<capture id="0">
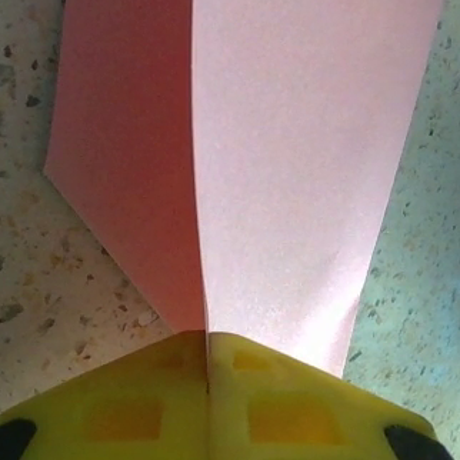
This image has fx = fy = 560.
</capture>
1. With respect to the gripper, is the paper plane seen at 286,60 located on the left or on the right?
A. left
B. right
B
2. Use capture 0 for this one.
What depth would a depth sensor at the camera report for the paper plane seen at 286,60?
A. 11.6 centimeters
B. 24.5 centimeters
A
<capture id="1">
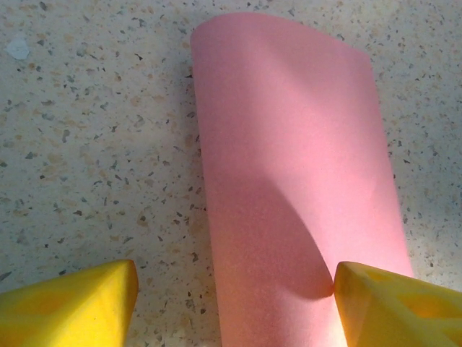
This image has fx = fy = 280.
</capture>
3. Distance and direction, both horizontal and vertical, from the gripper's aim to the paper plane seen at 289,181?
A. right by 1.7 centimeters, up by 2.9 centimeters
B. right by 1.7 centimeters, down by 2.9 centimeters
A
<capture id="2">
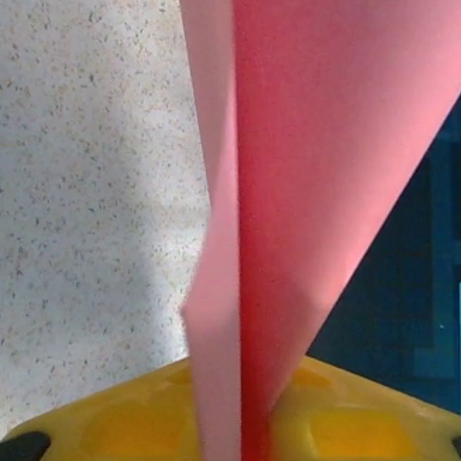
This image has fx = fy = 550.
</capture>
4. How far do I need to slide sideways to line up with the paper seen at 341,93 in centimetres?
Right by 1.2 centimeters
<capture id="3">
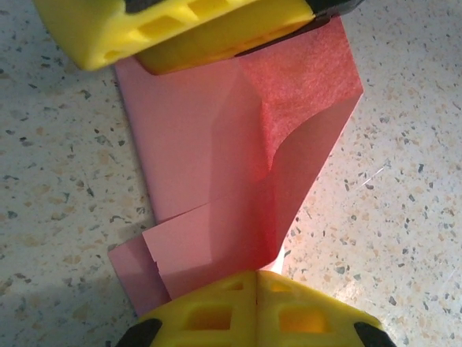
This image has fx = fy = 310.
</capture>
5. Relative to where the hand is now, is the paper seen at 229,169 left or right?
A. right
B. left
B
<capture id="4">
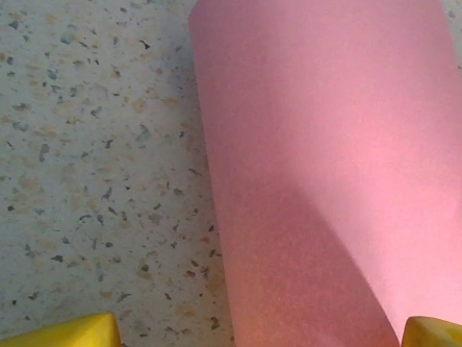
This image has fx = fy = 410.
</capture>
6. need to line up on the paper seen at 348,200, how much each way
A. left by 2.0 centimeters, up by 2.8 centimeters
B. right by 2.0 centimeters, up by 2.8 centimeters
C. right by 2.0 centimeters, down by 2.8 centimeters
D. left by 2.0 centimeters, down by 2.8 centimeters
B
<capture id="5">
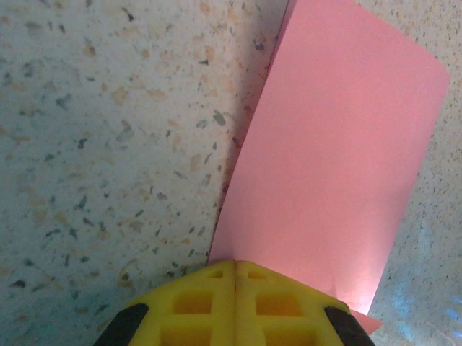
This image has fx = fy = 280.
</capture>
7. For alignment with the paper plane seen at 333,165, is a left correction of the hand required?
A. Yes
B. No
B
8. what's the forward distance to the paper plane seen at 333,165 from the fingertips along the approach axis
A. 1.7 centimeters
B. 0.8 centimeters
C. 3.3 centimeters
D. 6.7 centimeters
C
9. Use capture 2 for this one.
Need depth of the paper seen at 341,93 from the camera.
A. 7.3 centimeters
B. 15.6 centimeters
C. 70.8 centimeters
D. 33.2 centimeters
A
